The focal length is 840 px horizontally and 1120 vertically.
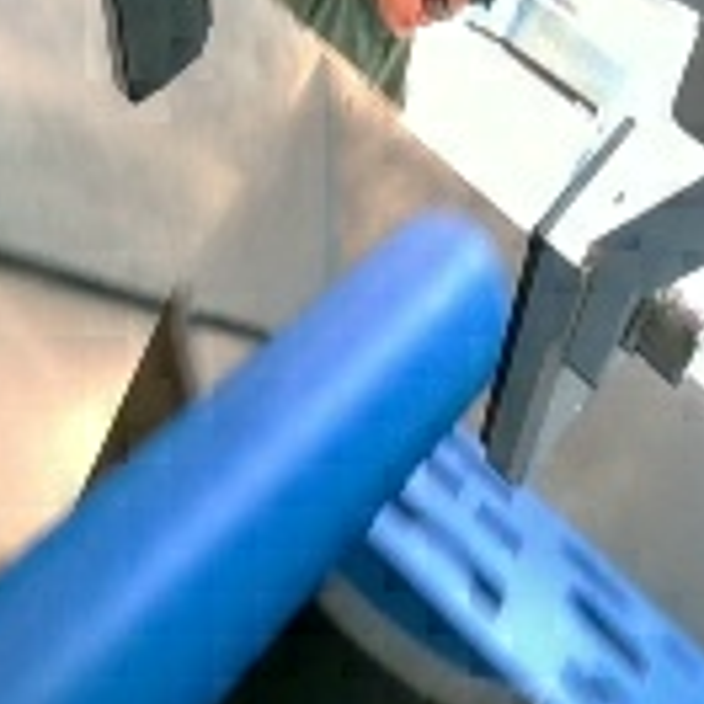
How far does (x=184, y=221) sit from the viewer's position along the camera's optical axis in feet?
1.61

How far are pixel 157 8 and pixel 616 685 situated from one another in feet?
0.84

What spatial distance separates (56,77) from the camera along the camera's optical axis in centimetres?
41.0

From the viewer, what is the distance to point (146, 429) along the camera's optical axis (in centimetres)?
21.9

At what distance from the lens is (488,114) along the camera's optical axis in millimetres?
2707

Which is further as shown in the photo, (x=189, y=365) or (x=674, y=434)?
(x=674, y=434)

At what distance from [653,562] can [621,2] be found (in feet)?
7.93

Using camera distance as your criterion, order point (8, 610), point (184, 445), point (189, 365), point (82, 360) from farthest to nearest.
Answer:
point (82, 360), point (189, 365), point (184, 445), point (8, 610)

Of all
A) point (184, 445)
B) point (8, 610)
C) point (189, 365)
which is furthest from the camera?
point (189, 365)

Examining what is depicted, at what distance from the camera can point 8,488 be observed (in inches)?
9.88

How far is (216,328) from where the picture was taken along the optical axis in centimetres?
50.8

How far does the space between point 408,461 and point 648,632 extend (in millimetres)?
278

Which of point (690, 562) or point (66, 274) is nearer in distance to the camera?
point (66, 274)

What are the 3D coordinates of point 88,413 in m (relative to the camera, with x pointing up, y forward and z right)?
(-0.018, 0.320, -0.104)

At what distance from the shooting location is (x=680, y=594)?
0.56 m

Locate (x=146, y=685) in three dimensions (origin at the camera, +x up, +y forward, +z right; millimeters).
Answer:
(-42, 137, -35)

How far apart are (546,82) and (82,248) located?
2.43 metres

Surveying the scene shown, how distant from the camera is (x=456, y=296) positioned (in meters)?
0.20

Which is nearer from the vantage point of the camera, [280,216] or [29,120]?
[29,120]

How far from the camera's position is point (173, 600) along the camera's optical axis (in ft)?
0.47

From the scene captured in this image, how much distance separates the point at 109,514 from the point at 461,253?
0.10 meters

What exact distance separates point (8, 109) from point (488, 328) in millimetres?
267

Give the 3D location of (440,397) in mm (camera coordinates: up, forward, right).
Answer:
(-8, 197, 20)
